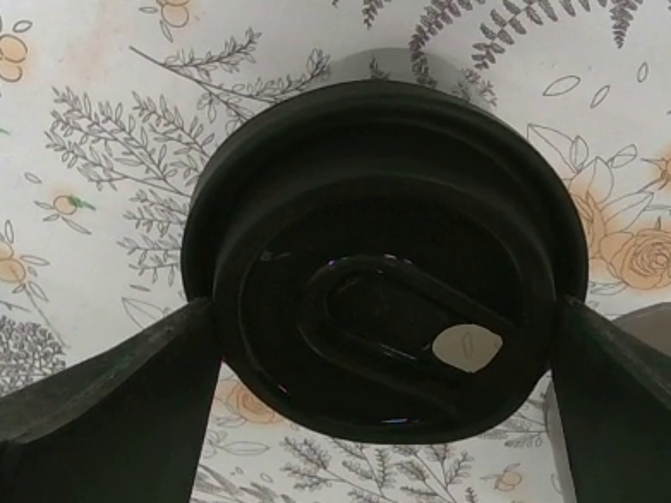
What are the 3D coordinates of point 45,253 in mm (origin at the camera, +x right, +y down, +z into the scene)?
(-113, 0, 273)

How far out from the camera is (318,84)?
0.226m

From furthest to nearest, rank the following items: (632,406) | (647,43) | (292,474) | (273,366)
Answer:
1. (292,474)
2. (647,43)
3. (273,366)
4. (632,406)

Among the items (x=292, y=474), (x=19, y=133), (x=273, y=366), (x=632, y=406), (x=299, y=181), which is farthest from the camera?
(x=292, y=474)

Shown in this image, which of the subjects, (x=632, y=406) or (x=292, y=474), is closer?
(x=632, y=406)

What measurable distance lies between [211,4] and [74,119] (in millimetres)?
67

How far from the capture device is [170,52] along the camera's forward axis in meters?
0.226

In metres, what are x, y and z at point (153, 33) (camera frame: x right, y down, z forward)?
(-0.059, -0.071, 0.223)

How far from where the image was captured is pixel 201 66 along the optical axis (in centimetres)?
22.7

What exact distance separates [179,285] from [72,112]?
7.6 cm

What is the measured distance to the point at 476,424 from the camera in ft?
0.477

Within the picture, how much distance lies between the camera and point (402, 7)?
209 millimetres

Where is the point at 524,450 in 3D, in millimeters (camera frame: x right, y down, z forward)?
(85, 90, 300)

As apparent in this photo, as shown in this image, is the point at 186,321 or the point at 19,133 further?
the point at 19,133

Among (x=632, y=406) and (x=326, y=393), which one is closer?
(x=632, y=406)

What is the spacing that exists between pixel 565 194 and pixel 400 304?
0.131 ft

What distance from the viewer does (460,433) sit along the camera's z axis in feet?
0.485

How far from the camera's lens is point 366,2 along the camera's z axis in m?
0.210

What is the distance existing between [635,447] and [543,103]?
5.89 inches

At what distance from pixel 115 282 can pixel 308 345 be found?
157 mm

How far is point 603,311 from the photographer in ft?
0.847

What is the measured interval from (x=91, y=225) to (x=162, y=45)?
0.257ft

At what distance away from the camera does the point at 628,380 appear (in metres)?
0.097
